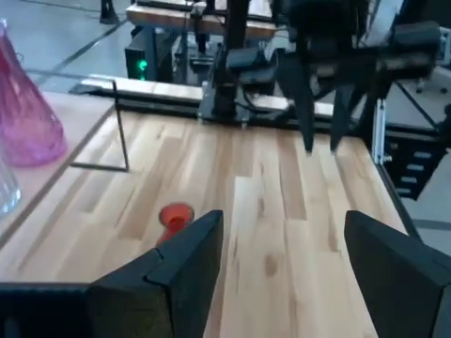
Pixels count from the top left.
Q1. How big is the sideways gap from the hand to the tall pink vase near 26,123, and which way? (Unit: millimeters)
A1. Left: 260 mm.

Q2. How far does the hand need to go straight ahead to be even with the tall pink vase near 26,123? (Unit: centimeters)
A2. Roughly 22.0 cm.

